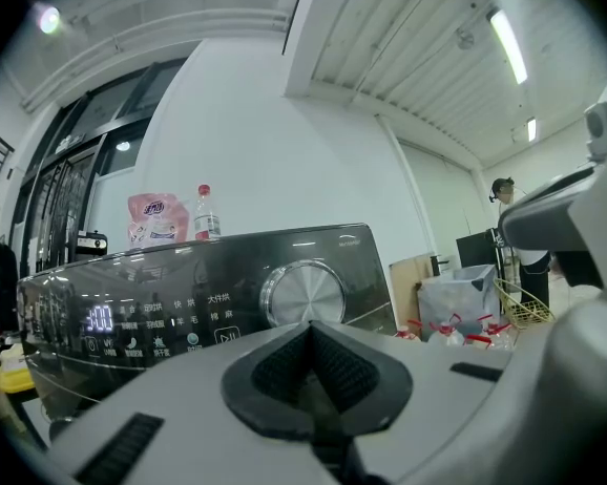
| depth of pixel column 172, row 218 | 38 centimetres |
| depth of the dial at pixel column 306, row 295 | 12 centimetres |
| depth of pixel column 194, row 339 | 9 centimetres |
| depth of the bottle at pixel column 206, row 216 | 35 centimetres |
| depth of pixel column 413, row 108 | 158 centimetres |
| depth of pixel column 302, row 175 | 106 centimetres |
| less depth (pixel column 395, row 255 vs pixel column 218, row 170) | pixel column 218, row 170 |
